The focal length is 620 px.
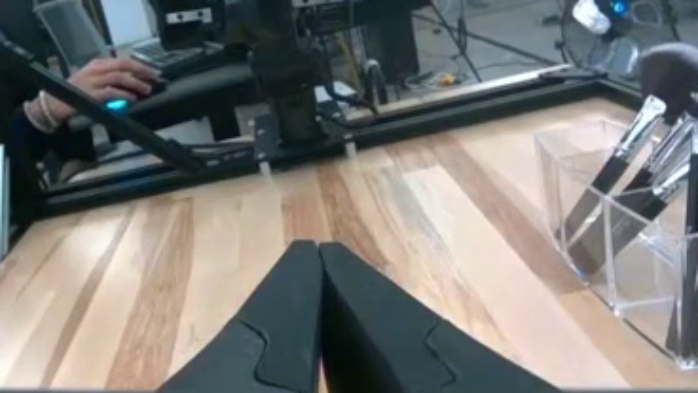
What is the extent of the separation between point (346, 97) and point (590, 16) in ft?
10.008

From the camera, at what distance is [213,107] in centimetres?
100.3

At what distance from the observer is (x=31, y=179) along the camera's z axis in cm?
71.3

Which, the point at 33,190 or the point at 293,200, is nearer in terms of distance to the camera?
the point at 293,200

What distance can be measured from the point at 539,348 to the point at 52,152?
655 mm

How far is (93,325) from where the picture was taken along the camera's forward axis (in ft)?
1.576

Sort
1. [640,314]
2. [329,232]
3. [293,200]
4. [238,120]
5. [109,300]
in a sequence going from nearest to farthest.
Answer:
[640,314], [109,300], [329,232], [293,200], [238,120]

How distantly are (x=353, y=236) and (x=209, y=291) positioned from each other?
13.5 cm

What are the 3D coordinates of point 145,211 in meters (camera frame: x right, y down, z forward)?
(-0.238, 0.018, 0.696)

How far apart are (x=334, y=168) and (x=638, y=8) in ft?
11.388

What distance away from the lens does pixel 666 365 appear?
35.8 cm

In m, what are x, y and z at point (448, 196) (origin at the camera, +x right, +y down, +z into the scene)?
(0.090, -0.001, 0.597)

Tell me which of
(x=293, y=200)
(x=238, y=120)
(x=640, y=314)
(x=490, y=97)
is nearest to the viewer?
(x=640, y=314)

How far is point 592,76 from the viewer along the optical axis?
2.607ft

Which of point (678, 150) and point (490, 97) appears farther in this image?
point (490, 97)

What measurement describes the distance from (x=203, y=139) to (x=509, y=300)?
26.79 inches

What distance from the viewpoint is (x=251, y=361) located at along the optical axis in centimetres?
6.4

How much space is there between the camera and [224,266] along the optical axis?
0.540 m

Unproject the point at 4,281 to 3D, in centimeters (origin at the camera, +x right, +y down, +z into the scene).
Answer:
(-34.7, 8.8, 58.3)

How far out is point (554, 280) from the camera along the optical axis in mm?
447

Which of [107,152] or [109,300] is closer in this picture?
[109,300]

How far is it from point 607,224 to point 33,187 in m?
0.632

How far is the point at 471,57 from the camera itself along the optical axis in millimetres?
4104
